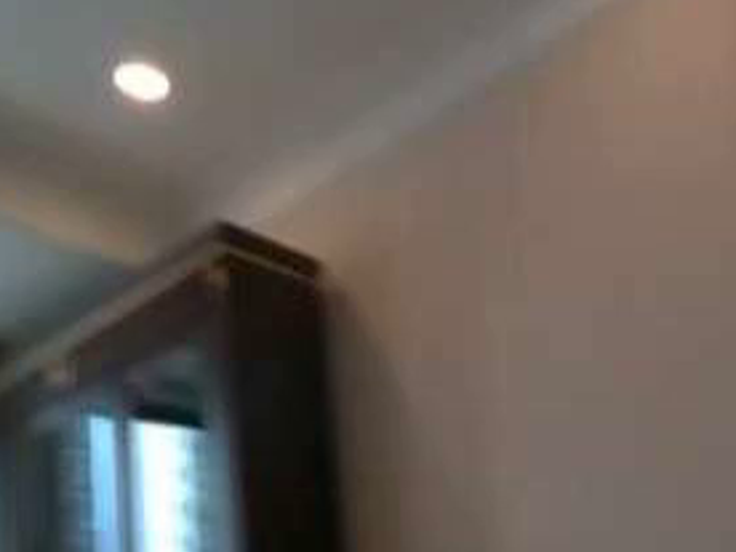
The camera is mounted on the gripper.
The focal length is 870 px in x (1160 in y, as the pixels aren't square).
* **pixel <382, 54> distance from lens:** 278.4 centimeters
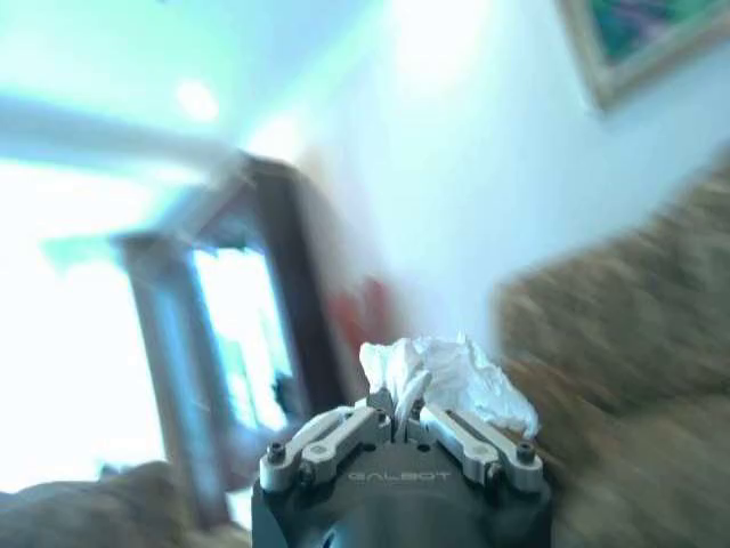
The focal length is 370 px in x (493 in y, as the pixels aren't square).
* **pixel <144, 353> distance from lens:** 291.5 centimeters
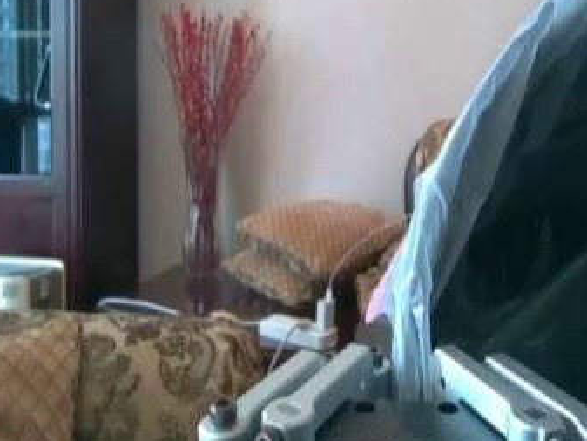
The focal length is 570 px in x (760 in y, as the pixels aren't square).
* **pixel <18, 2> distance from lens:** 208.3 centimeters
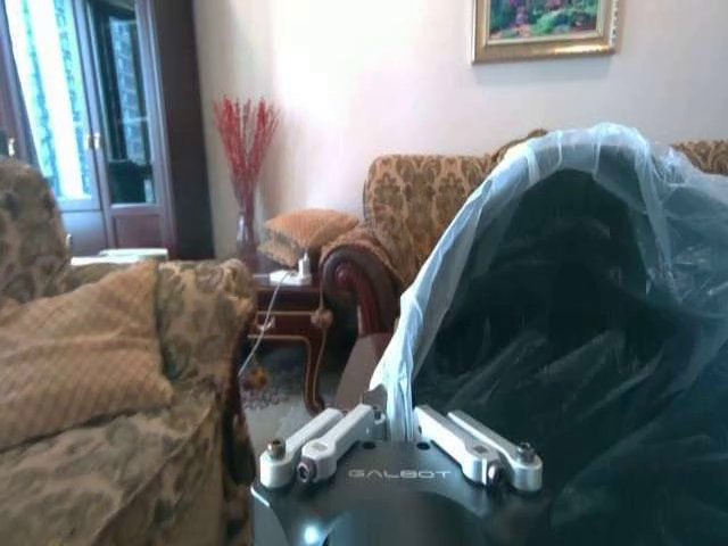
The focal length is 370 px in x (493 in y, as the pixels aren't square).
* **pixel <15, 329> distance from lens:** 94.9 centimeters
